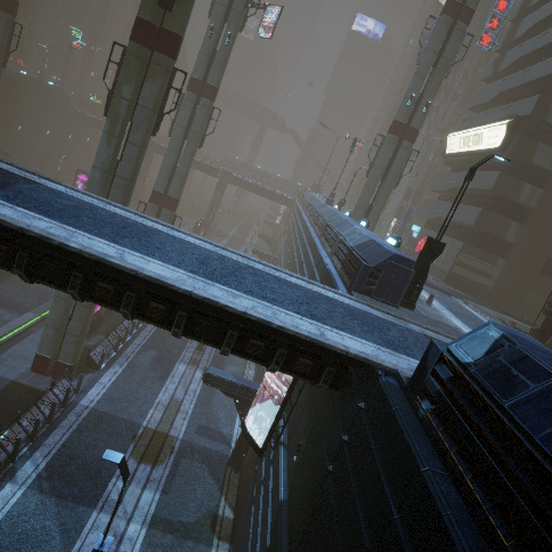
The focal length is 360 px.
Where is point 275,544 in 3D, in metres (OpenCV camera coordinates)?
(0.01, 7.54, 11.00)

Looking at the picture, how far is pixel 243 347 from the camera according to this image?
9523 mm

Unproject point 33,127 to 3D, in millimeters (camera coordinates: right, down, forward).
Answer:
(-34903, -21664, 51990)

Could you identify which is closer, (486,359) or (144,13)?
(486,359)

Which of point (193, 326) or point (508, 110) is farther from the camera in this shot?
point (508, 110)

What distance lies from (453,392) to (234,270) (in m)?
6.36

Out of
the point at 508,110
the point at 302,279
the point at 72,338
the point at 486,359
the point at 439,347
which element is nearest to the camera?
the point at 486,359

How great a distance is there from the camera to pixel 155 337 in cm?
2899

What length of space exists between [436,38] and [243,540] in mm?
32241

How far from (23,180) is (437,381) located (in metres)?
12.2

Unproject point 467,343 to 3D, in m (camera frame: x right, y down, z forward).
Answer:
(3.62, 1.25, 6.93)

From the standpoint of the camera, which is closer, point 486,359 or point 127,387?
point 486,359

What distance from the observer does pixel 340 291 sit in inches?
567

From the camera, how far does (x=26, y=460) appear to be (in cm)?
1654

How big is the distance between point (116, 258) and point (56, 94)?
61075 millimetres

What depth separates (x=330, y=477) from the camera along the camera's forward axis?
29.9ft

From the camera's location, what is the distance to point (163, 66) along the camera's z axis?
650 inches

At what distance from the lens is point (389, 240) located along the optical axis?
55.0 ft

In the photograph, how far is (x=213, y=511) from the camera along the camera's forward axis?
17702mm

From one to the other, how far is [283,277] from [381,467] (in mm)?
6355

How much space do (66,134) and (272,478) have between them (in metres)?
65.5

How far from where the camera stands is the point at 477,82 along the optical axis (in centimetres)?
4936

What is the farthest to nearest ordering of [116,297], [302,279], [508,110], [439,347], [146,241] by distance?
1. [508,110]
2. [302,279]
3. [146,241]
4. [116,297]
5. [439,347]
